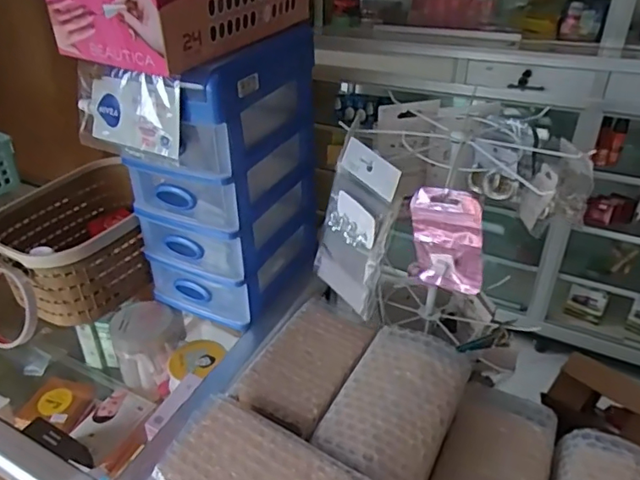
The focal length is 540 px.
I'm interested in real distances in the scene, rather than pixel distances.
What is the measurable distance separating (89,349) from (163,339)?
14.5 centimetres

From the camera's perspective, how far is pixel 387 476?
42.0 centimetres

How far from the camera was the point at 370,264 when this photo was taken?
52.0cm

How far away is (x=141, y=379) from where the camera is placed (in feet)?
2.382

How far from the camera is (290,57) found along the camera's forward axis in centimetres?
52.5

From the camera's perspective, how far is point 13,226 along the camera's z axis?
1.939 feet

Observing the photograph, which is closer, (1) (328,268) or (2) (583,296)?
(1) (328,268)

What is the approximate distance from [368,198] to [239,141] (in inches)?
4.92

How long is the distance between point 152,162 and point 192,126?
0.052 m

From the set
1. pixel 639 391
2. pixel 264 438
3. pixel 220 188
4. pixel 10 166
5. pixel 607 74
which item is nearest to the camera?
pixel 264 438

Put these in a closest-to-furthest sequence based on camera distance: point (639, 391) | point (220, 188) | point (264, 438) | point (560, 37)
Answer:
point (264, 438) < point (220, 188) < point (639, 391) < point (560, 37)

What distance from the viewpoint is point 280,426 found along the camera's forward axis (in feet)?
1.448

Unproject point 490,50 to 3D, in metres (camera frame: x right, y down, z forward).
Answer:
(0.482, -0.544, 1.596)

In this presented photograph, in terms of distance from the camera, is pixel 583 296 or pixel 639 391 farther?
pixel 583 296

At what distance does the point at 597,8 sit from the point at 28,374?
172.0cm

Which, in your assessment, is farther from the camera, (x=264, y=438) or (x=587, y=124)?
(x=587, y=124)

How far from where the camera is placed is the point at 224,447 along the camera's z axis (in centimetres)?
42.4

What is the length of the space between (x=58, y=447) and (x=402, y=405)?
0.395m

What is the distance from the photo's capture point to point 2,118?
1.033 metres

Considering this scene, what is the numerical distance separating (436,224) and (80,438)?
1.698 feet

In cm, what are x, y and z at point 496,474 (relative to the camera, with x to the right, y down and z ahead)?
(14.8, 19.9, 48.1)

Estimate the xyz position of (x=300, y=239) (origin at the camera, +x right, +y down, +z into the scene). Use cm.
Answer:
(-2.4, -0.1, 63.0)

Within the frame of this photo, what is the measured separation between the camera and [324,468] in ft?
1.348
